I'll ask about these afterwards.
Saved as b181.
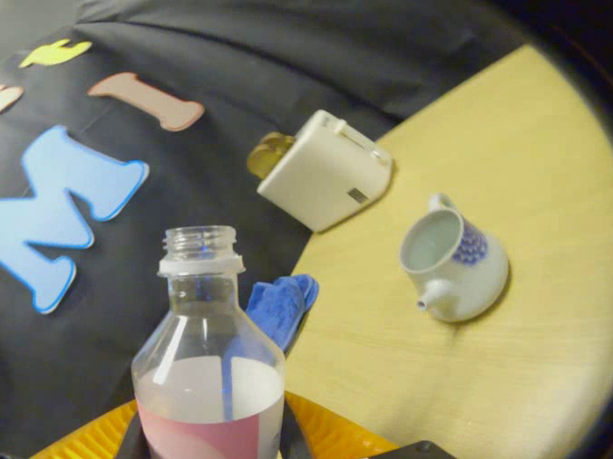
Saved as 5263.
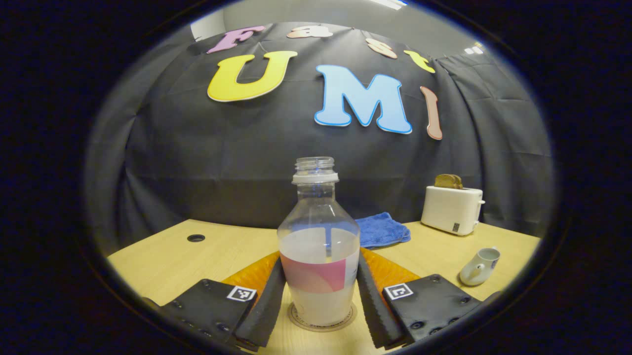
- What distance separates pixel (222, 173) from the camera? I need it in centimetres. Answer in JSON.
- {"answer_cm": 45.5}
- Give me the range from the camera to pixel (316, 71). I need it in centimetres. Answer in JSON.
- {"answer_cm": 48.6}
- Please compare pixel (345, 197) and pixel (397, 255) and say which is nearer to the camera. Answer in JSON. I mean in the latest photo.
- {"answer": "pixel (397, 255)"}
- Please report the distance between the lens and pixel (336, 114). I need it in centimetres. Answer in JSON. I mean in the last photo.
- {"answer_cm": 49.5}
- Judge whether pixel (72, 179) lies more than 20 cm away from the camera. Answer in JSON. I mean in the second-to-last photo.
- {"answer": true}
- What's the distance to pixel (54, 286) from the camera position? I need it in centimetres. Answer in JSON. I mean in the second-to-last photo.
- {"answer_cm": 37.1}
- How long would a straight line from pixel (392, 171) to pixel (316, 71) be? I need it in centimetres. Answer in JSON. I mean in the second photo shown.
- {"answer_cm": 53.6}
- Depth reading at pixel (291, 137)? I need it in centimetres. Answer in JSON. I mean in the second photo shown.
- {"answer_cm": 48.4}
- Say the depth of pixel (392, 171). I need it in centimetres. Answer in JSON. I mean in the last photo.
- {"answer_cm": 53.5}
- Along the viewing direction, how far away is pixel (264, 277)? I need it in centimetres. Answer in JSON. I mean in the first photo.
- {"answer_cm": 59.5}
